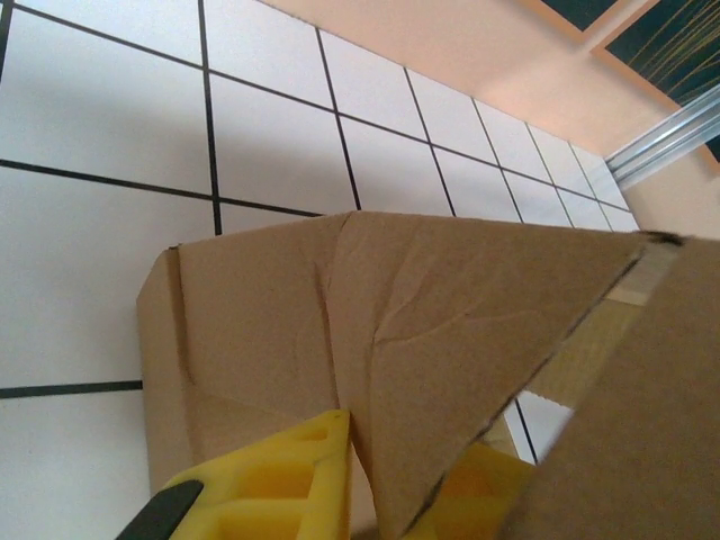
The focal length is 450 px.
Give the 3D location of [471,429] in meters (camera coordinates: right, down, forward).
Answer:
(0.016, 0.022, 0.061)

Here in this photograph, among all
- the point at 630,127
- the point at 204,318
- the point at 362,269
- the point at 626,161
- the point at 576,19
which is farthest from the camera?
the point at 626,161

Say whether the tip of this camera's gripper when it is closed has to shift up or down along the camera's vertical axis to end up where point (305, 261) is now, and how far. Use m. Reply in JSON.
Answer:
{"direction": "up", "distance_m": 0.037}

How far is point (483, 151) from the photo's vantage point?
45.1 centimetres

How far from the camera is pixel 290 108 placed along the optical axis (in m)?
0.314

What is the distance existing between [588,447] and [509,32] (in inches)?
18.49

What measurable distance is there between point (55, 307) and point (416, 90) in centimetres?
36.2

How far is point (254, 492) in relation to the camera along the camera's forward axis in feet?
0.232

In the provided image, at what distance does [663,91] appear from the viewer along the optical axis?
0.551 m

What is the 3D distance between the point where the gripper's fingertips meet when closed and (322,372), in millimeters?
20

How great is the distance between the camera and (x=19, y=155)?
196 millimetres

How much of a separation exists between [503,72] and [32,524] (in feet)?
1.678

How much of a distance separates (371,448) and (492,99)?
50.4 cm

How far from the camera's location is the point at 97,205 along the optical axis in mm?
206

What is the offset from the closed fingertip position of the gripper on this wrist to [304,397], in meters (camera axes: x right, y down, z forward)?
(-0.015, -0.002, 0.020)

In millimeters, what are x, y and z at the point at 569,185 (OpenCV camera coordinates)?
(260, -107, 542)

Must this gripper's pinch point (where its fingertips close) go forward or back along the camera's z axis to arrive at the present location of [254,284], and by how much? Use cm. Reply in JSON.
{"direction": "forward", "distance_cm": 3.3}

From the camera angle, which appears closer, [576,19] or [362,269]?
[362,269]

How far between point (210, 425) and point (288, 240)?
0.069 meters

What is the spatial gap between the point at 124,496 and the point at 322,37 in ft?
1.181

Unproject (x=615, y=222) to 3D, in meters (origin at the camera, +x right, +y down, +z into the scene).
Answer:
(0.336, -0.066, 0.574)

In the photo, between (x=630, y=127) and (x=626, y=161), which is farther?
(x=626, y=161)

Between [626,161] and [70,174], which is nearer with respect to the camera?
[70,174]

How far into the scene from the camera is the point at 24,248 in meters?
0.181

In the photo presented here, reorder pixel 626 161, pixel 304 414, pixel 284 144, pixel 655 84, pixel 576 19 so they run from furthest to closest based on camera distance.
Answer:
pixel 626 161 > pixel 655 84 > pixel 576 19 > pixel 284 144 > pixel 304 414

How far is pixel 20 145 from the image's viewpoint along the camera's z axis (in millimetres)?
198

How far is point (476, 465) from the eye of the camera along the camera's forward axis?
0.226 ft
